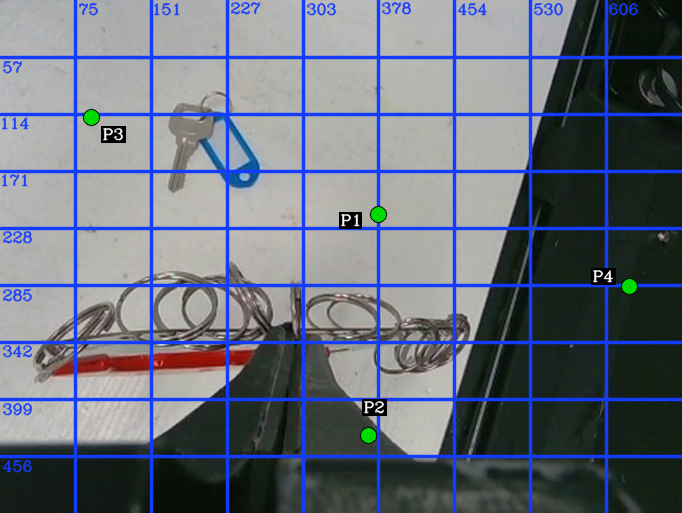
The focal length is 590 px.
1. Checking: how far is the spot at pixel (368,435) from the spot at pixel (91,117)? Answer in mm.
298 mm
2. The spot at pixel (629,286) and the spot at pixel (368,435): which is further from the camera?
The spot at pixel (629,286)
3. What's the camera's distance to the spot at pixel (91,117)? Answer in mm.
323 mm
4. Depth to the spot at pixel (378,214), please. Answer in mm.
348 mm
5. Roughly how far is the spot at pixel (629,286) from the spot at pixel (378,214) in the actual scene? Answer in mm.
167 mm
